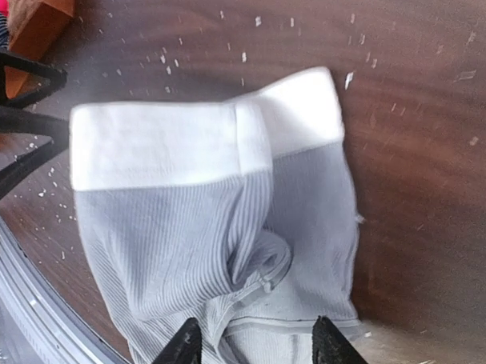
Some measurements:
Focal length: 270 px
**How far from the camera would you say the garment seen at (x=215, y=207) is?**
~11.1 centimeters

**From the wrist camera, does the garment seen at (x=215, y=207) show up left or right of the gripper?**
left

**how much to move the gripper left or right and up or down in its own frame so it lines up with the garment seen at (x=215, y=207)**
1.7 centimeters left, then 3.5 centimeters up

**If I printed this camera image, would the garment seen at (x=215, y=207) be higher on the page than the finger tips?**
yes

